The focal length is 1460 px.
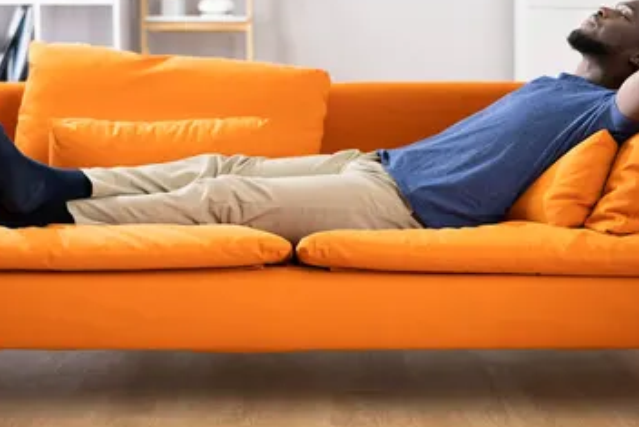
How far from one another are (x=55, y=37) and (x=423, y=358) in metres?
2.66

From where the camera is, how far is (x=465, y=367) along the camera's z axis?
3782 millimetres

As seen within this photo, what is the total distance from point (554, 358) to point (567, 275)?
710 millimetres

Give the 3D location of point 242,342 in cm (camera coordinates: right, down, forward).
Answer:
(-17, 28, 323)

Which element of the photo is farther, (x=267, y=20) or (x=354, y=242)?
(x=267, y=20)

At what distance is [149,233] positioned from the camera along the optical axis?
3.25 m

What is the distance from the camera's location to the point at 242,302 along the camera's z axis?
3.22 m

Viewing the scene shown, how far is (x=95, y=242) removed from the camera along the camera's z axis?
3.21 meters

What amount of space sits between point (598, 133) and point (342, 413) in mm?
883

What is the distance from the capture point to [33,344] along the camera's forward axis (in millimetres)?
3223

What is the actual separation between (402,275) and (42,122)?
1198 millimetres

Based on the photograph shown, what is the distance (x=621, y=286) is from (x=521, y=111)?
54 cm

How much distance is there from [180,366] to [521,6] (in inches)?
99.2

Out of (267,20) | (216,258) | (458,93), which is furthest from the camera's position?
(267,20)

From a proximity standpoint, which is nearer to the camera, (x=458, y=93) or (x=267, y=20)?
(x=458, y=93)

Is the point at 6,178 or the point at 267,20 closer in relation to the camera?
the point at 6,178

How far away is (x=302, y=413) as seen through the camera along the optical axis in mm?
3275

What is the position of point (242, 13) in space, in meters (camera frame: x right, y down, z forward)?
(-0.32, -0.84, 6.11)

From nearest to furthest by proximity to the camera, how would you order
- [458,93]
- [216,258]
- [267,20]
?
[216,258] < [458,93] < [267,20]

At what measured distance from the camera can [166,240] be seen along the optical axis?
127 inches

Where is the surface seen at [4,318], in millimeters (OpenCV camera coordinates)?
(-693, 232, 3220)

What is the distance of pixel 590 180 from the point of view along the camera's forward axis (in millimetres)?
3365

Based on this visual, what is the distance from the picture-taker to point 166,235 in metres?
3.23
